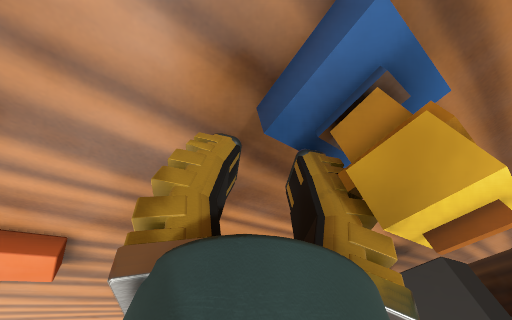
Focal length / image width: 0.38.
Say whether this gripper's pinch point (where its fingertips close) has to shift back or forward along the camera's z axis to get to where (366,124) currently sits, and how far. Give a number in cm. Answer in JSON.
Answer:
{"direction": "back", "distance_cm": 2.2}

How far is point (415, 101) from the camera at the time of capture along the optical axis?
12.2cm

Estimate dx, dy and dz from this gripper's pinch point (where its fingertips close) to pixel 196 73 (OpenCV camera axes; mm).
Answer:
(-40, -60, 4)

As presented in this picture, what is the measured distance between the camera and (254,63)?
0.12 meters

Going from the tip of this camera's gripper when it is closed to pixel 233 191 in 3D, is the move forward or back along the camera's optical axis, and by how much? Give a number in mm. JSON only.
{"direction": "forward", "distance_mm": 87}

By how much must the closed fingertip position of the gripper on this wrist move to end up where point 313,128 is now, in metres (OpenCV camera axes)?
(0.030, -0.028, 0.007)

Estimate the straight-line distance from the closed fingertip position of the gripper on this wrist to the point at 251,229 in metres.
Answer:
0.17

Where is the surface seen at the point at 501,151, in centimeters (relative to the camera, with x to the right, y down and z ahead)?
(27.1, -0.9, 22.7)

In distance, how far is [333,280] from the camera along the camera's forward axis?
4.0 centimetres

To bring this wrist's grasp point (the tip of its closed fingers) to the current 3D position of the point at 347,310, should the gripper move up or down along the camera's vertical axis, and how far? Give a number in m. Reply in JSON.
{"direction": "down", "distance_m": 0.018}

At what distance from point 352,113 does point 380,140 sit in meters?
0.03

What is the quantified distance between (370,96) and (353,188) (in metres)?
0.05

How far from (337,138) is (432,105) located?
4.2 centimetres

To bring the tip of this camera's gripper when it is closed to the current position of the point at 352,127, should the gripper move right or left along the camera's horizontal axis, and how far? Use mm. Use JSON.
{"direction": "right", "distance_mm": 43}

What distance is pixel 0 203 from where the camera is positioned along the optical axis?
0.556 feet

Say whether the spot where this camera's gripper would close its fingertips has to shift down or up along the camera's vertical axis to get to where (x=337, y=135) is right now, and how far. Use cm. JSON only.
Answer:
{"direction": "up", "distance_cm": 2.2}

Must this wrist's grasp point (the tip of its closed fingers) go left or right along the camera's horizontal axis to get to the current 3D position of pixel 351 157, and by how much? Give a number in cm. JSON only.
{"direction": "right", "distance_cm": 4.0}

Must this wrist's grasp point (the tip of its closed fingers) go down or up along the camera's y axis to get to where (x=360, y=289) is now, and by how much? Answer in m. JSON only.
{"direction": "down", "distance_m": 0.018}

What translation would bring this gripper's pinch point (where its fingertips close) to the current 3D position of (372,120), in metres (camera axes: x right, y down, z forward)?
(0.049, -0.027, -0.024)

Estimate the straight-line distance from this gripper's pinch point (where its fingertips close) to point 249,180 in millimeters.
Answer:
80
